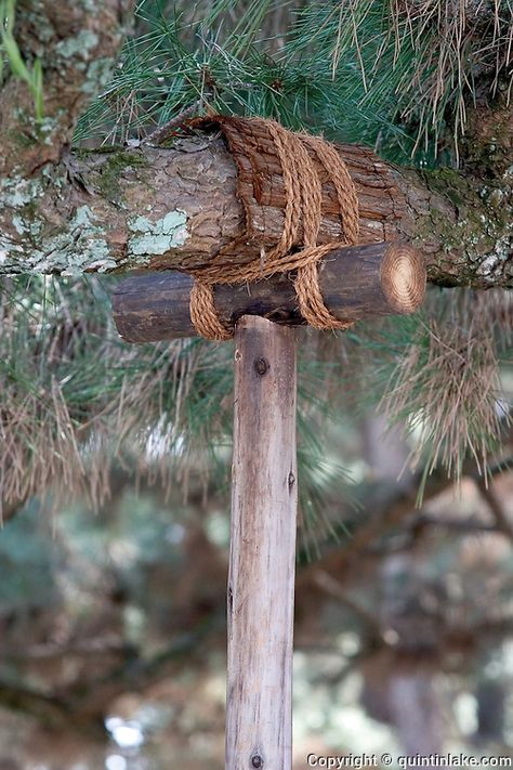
**Question:** The coiled brown rope — how long is it? Reply in plain English.
**Answer:** Maybe 0.8 feet.

**Question:** Estimate how far from the lens the cut log end grain is. Reply in plain English.
**Answer:** The cut log end grain sits about 5.4 feet away.

**Question:** From this vantage point, how far off is the coiled brown rope? Reply in plain English.
**Answer:** 5.5 feet, roughly.

